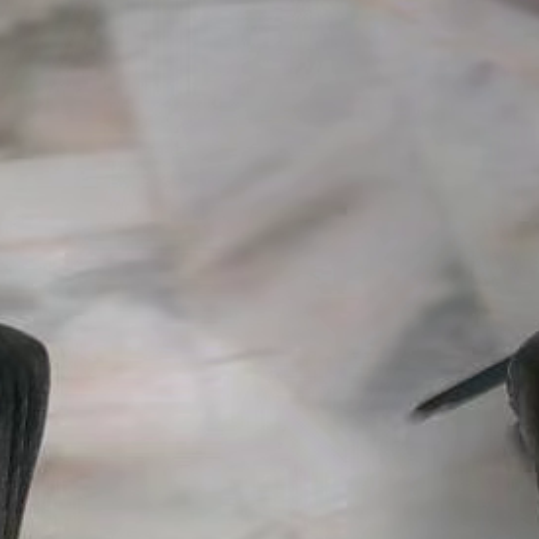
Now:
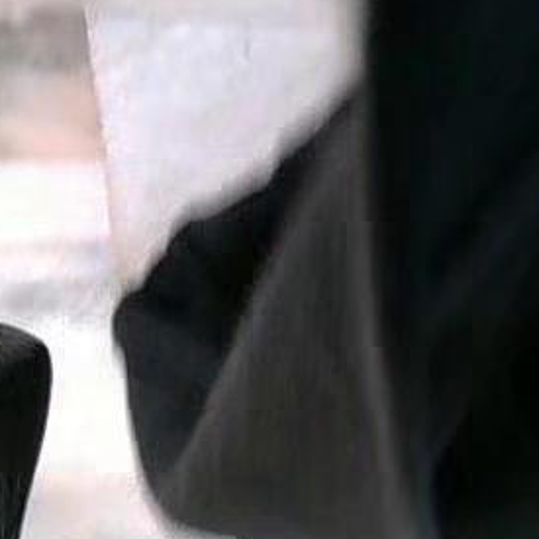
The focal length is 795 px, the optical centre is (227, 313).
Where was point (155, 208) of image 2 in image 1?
[194, 189]
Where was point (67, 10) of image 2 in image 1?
[86, 5]
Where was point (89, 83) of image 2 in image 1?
[116, 74]
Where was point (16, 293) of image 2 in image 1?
[73, 279]
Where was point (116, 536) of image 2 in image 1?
[192, 494]
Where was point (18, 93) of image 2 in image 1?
[50, 89]
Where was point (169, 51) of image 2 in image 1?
[187, 37]
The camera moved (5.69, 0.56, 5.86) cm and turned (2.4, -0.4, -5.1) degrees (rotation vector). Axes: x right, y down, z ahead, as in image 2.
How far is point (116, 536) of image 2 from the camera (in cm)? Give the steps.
In image 1: (192, 494)
Lens distortion: small
Without the rotation = (192, 494) rotated by (-2.4, 0.4, 5.1) degrees = (180, 526)
Shift in x = 180 - 116 = 64 px
Pixels from centre = 180 - 227 = -47 px
Depth = (focal length * move right - pixels from centre * move ahead) / shift = (795 * 5.69 - (-47) * 5.86) / 64 = (4523.55 - (-275.42)) / 64 = 4798.97 / 64 = 75.0 cm
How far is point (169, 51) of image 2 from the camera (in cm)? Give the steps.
In image 1: (187, 37)
Lens distortion: small
Without the rotation = (187, 37) rotated by (-2.4, 0.4, 5.1) degrees = (216, 72)
Shift in x = 216 - 169 = 47 px
Pixels from centre = 216 - 227 = -11 px
Depth = (focal length * move right - pixels from centre * move ahead) / shift = (795 * 5.69 - (-11) * 5.86) / 47 = (4523.55 - (-64.46)) / 47 = 4588.01 / 47 = 97.6 cm
